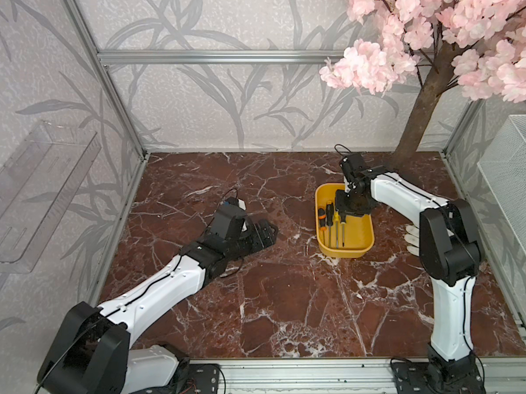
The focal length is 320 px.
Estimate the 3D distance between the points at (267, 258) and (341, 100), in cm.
58.5
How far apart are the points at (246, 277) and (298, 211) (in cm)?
27.6
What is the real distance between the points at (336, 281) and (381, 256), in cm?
16.0
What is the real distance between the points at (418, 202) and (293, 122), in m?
0.65
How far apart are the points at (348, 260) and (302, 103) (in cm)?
54.1
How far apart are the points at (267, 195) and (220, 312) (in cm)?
40.1
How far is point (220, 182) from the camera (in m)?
1.14
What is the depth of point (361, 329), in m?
0.82
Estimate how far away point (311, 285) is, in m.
0.90
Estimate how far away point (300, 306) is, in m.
0.86
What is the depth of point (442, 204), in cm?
58.9
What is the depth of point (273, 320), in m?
0.84
